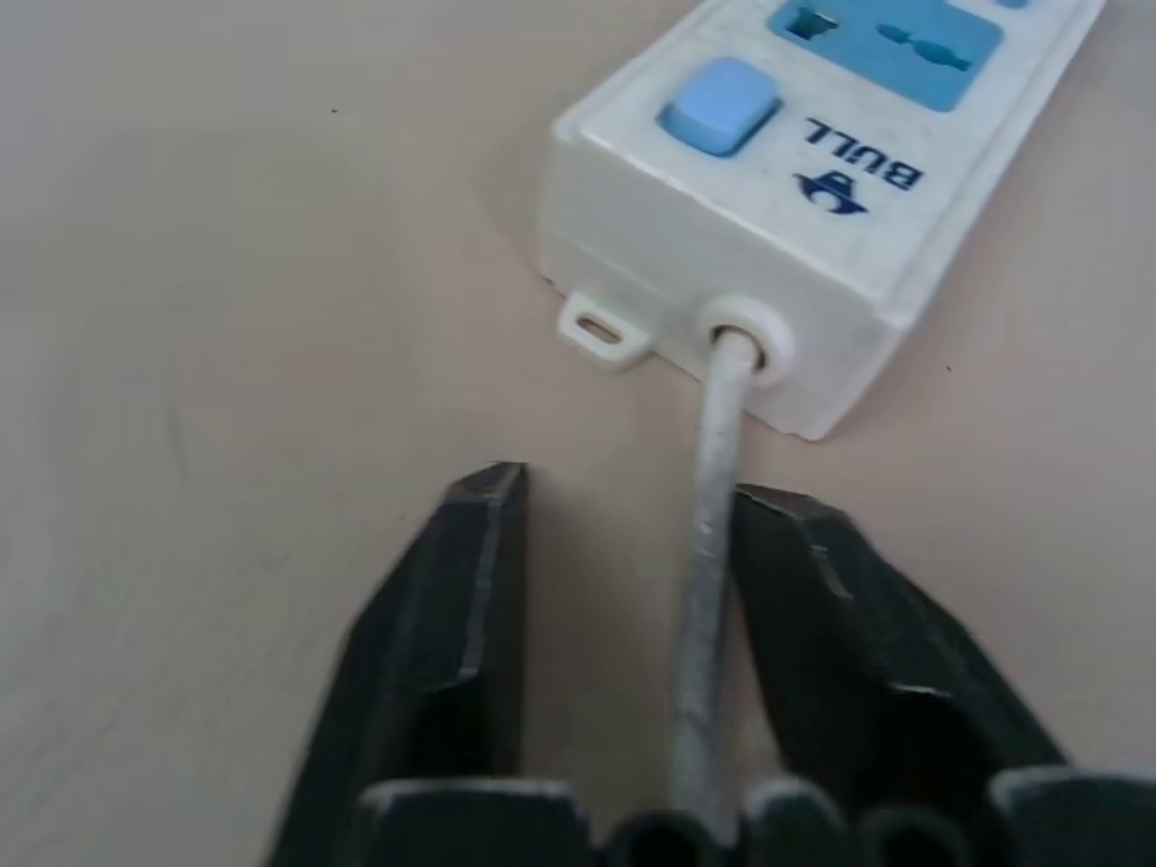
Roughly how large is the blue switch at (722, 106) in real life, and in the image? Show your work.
Physical span: about 1.3 cm
Endpoints: (690, 76), (752, 134)
Apparent span = sqrt((752 - 690)^2 + (134 - 76)^2) = 85 px
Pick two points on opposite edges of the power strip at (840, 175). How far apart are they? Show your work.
Physical span: about 5.7 cm
Endpoints: (638, 57), (958, 245)
Apparent span = sqrt((958 - 638)^2 + (245 - 57)^2) = 371 px
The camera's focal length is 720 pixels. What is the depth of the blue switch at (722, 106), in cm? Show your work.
Distance = focal length * physical span / apparent span = 720 * 1.3 / 85 = 11.0 cm
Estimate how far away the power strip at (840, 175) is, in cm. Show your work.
Distance = focal length * physical span / apparent span = 720 * 5.7 / 371 = 11.1 cm
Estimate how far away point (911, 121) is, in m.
0.122
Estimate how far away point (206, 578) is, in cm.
10.7
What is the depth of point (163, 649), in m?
0.102
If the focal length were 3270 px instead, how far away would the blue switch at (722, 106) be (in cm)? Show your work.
Distance = focal length * physical span / apparent span = 3270 * 1.3 / 85 = 50.0 cm
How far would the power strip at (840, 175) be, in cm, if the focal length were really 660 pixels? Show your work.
Distance = focal length * physical span / apparent span = 660 * 5.7 / 371 = 10.1 cm
